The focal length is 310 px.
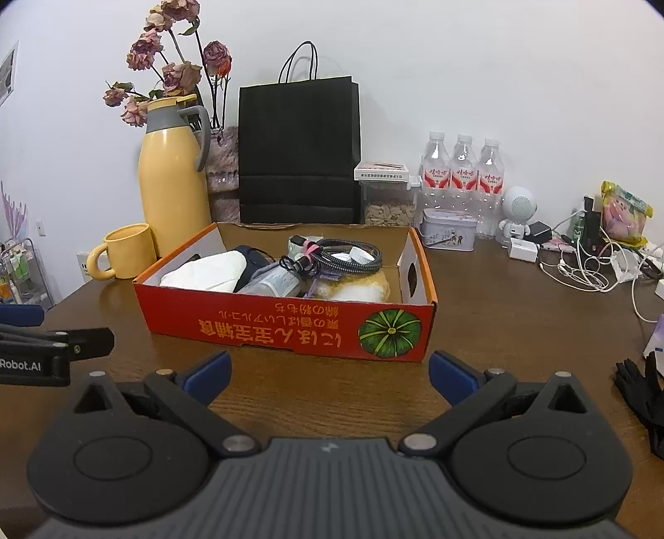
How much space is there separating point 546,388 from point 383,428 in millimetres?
184

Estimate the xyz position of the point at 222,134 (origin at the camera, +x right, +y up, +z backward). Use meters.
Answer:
(-0.235, 0.308, -0.592)

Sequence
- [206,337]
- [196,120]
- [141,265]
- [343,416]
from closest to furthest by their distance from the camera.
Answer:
[343,416], [206,337], [141,265], [196,120]

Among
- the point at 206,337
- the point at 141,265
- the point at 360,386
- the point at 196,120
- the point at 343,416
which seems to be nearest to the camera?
the point at 343,416

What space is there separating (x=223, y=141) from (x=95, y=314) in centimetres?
43.8

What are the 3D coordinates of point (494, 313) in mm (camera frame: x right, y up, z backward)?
(219, -49, -373)

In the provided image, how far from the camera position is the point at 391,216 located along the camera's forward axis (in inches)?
23.13

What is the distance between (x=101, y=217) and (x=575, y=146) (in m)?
1.512

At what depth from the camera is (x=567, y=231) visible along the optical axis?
1.983 ft

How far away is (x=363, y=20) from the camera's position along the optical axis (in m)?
0.514

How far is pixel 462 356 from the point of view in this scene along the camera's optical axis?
11.88 inches

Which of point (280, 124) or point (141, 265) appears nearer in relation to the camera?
point (141, 265)

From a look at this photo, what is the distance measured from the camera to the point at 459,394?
0.341 ft

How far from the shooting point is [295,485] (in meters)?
0.044

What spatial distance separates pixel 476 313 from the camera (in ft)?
1.227

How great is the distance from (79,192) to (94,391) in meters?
1.307

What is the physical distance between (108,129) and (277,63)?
65.0 cm

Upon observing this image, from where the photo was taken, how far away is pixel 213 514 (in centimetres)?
3.5

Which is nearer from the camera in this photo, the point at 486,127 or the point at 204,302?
the point at 204,302

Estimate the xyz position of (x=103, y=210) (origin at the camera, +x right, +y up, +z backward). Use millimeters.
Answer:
(-850, 249, -906)

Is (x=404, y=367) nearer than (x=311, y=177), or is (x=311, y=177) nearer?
(x=404, y=367)

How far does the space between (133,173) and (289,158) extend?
604 mm

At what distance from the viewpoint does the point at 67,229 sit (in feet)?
3.300
